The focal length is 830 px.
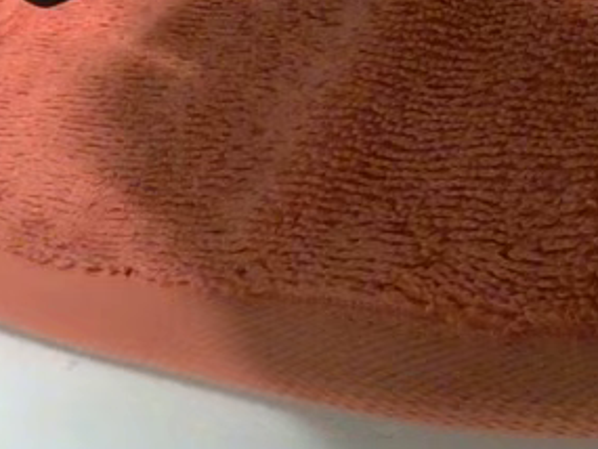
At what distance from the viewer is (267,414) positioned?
0.135 m

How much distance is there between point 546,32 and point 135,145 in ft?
0.275

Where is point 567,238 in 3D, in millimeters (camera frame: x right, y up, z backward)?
(39, -2, -120)

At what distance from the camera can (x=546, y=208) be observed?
0.124 meters

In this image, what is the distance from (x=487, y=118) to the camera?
0.137m

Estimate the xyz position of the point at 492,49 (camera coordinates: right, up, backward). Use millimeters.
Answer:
(34, 31, -144)

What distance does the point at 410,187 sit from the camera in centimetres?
13.6

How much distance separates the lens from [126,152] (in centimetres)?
16.9

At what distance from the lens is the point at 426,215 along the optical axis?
0.132 meters

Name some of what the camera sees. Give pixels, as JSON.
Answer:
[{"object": "orange towel", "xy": [347, 158]}]

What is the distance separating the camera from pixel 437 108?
142mm

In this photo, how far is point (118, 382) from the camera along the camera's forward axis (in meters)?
0.149
